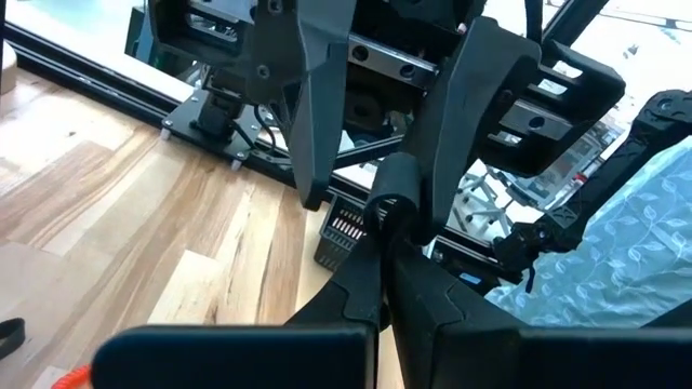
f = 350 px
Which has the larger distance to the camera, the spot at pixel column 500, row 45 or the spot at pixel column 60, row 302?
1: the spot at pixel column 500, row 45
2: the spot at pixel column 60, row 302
2
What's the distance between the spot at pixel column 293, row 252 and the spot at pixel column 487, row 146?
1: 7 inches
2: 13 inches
2
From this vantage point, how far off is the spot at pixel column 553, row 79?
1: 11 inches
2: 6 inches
2
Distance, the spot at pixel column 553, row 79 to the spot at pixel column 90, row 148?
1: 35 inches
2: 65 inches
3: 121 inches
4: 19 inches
4
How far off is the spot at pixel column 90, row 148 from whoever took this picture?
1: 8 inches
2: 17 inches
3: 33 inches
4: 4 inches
2
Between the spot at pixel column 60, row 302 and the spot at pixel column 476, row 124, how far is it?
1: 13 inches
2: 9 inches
1
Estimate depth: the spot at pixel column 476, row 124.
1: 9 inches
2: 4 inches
2
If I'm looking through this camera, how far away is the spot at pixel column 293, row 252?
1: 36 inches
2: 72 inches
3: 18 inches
3
